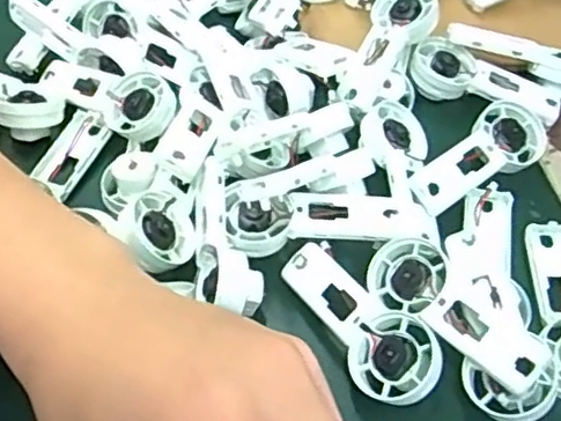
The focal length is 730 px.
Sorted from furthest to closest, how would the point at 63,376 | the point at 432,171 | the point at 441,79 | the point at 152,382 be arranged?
the point at 441,79
the point at 432,171
the point at 63,376
the point at 152,382

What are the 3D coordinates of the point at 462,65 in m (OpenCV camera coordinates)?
(0.112, -0.090, 0.446)

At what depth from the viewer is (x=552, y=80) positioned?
0.44 meters

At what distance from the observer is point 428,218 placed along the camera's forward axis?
14.87 inches

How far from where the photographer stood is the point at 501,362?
0.30 meters

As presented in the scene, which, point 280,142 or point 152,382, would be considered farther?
point 280,142

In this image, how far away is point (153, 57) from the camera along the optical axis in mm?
462

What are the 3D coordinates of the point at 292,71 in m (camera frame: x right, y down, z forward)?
(0.007, -0.081, 0.424)

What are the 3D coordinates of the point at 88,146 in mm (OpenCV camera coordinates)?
(-112, -37, 425)

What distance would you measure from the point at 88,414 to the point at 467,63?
1.101 ft

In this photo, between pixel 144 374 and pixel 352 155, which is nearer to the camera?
pixel 144 374

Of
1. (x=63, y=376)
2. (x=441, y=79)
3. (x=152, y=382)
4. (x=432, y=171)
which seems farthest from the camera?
(x=441, y=79)

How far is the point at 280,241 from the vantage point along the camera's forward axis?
0.36 metres

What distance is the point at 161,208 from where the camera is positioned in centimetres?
37.6

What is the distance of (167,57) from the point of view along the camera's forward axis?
456 mm

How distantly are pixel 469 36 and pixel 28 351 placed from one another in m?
0.33

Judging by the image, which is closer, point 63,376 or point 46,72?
point 63,376

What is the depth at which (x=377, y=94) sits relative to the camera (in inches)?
16.76

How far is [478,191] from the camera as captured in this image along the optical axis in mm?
390

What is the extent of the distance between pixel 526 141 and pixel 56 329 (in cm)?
29.1

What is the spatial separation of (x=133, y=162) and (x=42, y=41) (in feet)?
0.41

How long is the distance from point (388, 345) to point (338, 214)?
2.98 inches

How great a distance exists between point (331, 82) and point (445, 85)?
0.08 meters
